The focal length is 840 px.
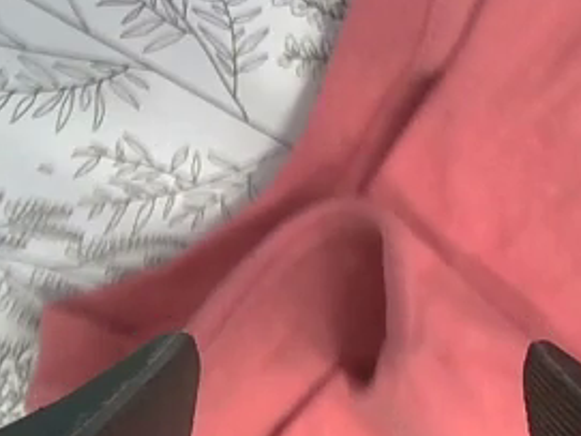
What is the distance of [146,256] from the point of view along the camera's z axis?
0.696 ft

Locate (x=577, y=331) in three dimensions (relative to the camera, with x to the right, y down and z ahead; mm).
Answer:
(85, 34, 243)

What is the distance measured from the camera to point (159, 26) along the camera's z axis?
0.624 ft

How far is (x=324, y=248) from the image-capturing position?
0.684 feet

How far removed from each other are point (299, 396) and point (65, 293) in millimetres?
65

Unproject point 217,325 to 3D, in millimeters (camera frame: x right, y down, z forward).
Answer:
(-18, 27, 208)

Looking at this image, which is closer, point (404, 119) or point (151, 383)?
point (151, 383)

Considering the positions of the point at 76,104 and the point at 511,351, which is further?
the point at 511,351

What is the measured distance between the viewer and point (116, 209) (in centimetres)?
20.6

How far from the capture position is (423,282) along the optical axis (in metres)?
0.214

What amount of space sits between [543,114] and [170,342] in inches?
4.71

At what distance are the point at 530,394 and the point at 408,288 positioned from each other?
0.071 meters

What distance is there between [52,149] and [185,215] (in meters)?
0.034

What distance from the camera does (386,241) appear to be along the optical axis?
205 millimetres

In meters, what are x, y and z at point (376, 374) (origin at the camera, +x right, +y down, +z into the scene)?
(0.022, 0.041, 0.217)

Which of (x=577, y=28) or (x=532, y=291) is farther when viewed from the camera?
(x=532, y=291)

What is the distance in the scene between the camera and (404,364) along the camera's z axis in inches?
8.30

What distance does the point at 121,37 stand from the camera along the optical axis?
0.623ft

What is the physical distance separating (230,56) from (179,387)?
0.084m

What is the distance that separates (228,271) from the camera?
210 mm

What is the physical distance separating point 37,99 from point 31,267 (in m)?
0.042

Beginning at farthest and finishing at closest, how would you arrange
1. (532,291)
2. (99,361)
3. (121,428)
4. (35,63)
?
(532,291) → (99,361) → (35,63) → (121,428)

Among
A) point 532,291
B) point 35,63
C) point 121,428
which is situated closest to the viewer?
point 121,428
